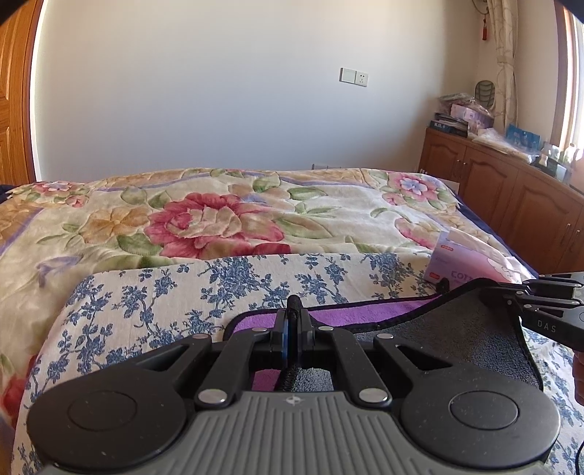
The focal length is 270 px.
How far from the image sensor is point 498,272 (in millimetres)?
313

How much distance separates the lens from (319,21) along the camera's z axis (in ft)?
3.617

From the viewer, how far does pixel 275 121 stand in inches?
54.60

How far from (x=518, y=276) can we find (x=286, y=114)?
4.591ft

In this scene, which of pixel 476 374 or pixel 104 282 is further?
pixel 104 282

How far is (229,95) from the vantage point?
4.100 ft

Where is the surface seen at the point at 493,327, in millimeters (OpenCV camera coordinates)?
(200, 74, 212)

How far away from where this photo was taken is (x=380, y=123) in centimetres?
151.2

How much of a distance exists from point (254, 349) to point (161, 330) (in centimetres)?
21.2

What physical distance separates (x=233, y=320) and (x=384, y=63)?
1.716 meters

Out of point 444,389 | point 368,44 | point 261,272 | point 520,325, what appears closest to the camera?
point 444,389

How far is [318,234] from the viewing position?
1.740ft

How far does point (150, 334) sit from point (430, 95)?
6.506 feet

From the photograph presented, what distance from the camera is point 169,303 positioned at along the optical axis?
29.1cm

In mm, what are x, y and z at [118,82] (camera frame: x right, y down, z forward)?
(-962, -930, 1023)

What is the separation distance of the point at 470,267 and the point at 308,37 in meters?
1.472

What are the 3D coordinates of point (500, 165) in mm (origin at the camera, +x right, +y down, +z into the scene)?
(1060, -452, 1052)

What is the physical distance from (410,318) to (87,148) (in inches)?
68.67

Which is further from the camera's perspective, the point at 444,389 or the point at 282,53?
the point at 282,53

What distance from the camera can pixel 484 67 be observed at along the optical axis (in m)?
1.273

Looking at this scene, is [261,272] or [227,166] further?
[227,166]

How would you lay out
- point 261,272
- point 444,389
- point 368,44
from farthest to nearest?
point 368,44
point 261,272
point 444,389

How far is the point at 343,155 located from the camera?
157.7cm
